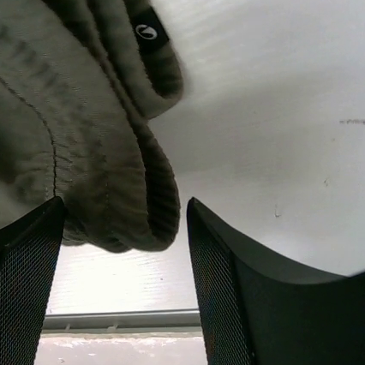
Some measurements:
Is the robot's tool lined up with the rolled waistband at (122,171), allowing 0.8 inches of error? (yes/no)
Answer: yes
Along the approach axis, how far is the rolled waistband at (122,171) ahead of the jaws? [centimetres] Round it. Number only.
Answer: 1
